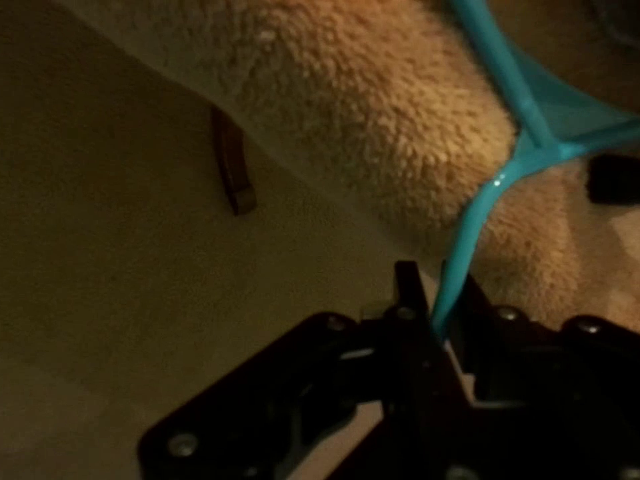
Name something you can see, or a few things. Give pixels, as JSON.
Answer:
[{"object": "hanger", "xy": [541, 149]}]

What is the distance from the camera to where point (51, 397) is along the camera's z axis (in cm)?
80.3

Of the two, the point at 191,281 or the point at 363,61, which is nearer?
the point at 363,61

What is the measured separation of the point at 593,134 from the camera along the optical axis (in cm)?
14.8

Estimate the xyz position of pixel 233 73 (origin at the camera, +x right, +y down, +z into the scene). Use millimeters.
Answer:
(-21, -40, 119)

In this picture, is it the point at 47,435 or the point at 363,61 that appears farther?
the point at 47,435

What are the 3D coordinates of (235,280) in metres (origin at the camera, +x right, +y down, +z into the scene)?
(-0.158, 0.076, 0.921)

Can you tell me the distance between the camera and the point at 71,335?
0.797m

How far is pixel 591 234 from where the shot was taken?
0.166 metres

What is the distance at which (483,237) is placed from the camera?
148 mm

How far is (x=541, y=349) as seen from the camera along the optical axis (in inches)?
4.06

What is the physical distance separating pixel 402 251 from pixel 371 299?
3.101 ft

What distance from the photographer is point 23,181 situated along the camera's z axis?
0.719m

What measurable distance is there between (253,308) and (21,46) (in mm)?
555

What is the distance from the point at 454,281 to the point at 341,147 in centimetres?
5.2

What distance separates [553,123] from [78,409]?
88.9cm

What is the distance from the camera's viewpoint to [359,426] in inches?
45.61

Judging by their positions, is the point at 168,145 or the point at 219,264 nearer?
the point at 168,145
